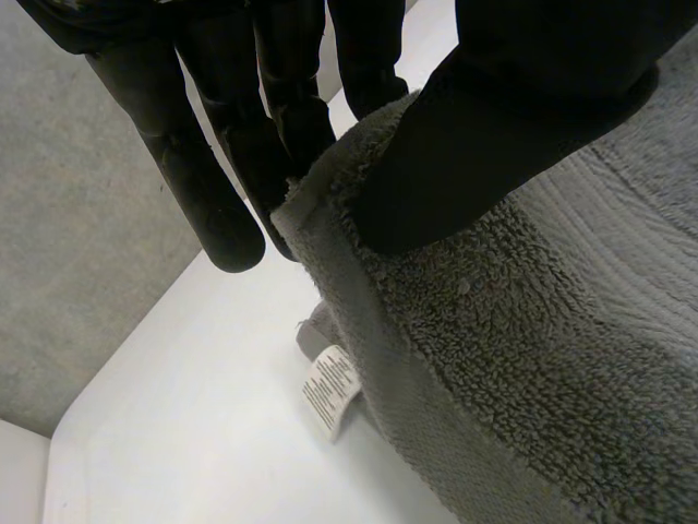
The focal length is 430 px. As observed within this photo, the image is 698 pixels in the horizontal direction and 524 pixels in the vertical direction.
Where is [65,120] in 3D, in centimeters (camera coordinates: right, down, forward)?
(-35.5, -18.1, 53.1)

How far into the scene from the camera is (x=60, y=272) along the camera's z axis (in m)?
0.558

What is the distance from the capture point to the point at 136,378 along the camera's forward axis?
493 millimetres

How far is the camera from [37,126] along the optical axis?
1.695 feet

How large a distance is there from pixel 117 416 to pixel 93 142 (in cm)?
34.5

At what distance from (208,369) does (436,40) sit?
498 millimetres

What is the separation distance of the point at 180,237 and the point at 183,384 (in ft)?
0.958

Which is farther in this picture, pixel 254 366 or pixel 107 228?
pixel 107 228

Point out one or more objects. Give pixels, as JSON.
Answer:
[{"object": "white label", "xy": [331, 391]}]

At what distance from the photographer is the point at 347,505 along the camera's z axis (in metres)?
0.206

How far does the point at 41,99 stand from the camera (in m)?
0.515

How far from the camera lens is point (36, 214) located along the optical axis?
532mm

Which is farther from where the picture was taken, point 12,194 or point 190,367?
point 12,194

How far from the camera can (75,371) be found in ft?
1.933

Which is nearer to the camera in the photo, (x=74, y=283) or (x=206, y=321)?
(x=206, y=321)

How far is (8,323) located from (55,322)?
49 millimetres

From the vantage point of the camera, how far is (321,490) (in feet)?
0.729

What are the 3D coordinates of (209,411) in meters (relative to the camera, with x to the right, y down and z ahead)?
(-0.112, 0.117, 0.342)
